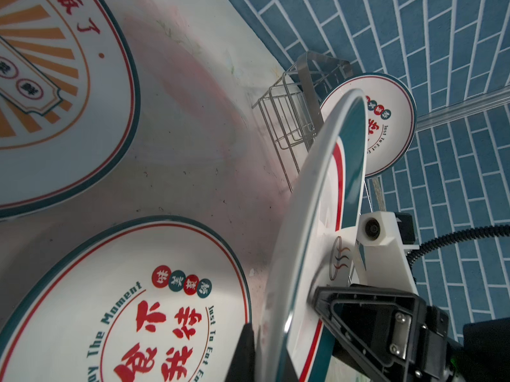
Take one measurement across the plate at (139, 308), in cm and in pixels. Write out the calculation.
Real span ≈ 19.9 cm
Edges: (24, 299), (249, 299)
Span in the image = 249 - 24 = 225 px
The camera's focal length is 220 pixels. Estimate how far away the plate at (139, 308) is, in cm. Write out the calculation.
Distance from the camera = focal length × real span / span in the image = 220 × 19.9 / 225 = 19.5 cm
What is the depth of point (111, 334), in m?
0.163
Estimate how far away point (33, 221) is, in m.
0.143
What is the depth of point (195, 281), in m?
0.223
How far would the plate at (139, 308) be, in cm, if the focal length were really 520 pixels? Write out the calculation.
Distance from the camera = focal length × real span / span in the image = 520 × 19.9 / 225 = 46.0 cm
